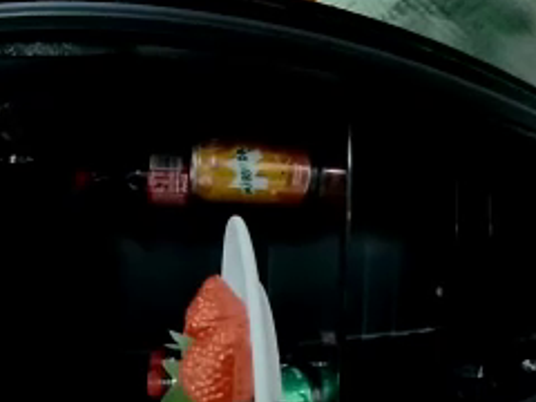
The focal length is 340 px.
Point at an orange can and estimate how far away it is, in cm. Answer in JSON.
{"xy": [235, 175], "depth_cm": 30.1}
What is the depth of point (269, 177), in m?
0.309
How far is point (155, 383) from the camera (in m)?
0.339
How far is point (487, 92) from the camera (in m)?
0.236
